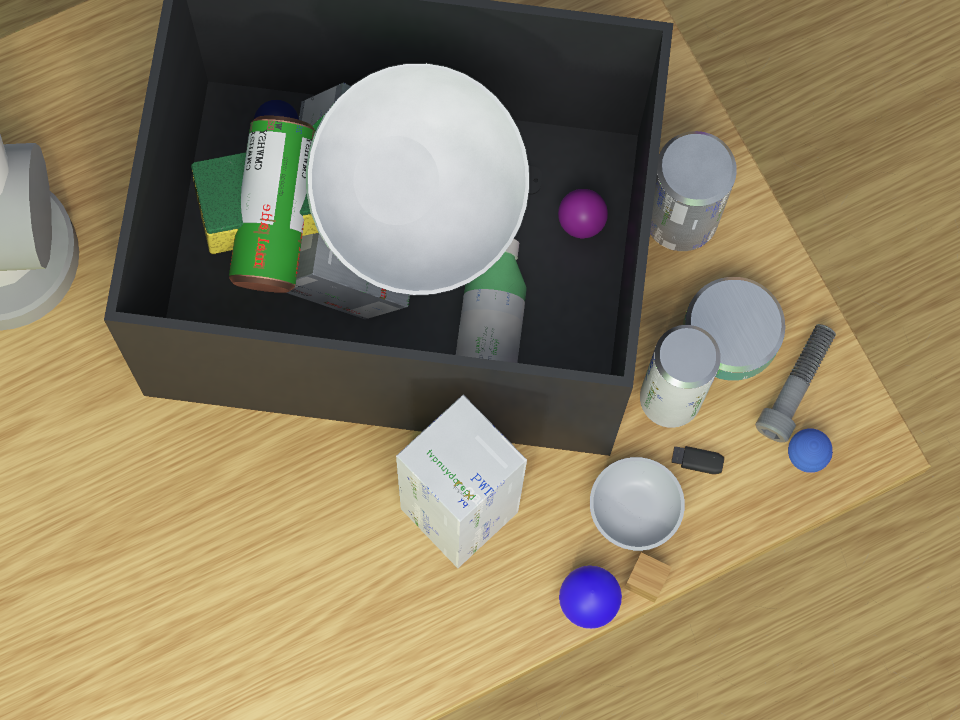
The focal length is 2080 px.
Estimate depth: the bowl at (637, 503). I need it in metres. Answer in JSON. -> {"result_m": 1.75}
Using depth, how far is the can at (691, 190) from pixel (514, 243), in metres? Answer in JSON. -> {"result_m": 0.17}
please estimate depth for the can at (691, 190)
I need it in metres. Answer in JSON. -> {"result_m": 1.70}
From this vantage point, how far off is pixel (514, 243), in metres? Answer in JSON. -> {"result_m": 1.78}
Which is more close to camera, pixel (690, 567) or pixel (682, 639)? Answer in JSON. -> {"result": "pixel (690, 567)"}
